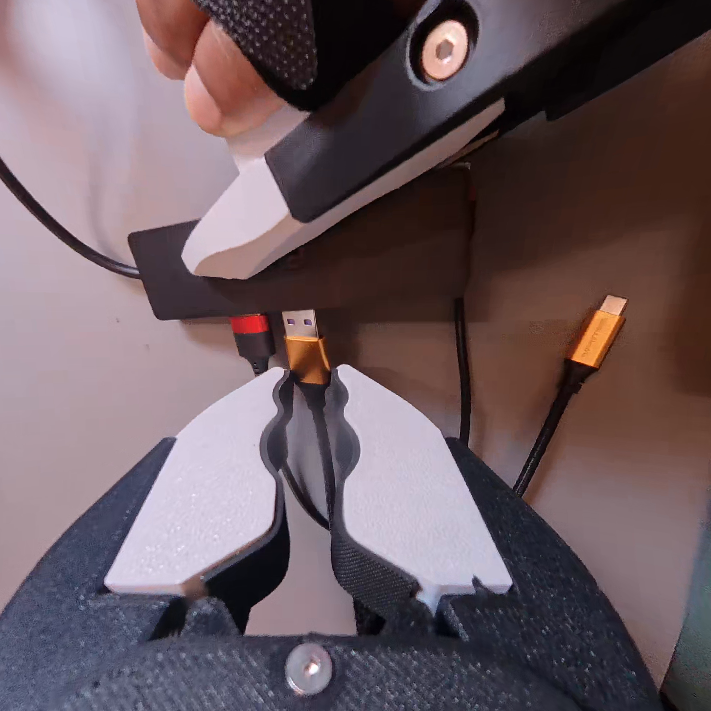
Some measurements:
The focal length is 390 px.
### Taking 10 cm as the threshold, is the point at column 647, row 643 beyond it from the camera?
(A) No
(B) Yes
(B) Yes

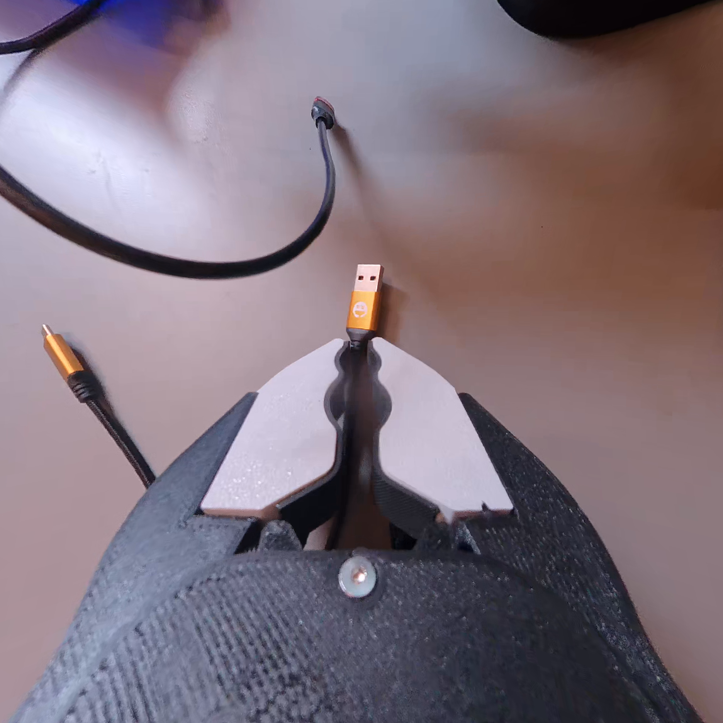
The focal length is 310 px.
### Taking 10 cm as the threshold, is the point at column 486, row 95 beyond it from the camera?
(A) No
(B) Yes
(B) Yes

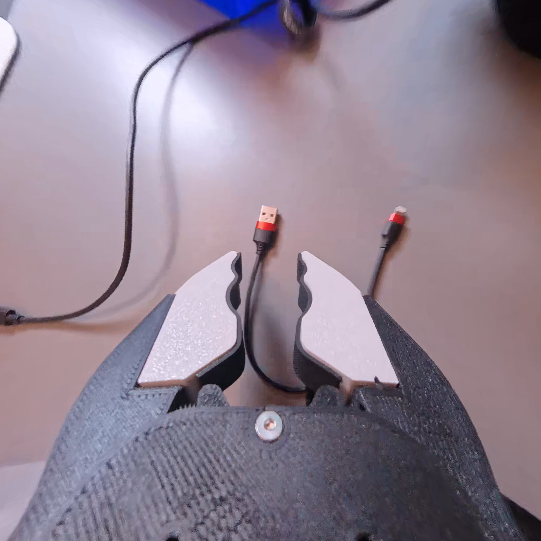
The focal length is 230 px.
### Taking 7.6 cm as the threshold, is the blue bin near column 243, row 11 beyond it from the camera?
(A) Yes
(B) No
(A) Yes

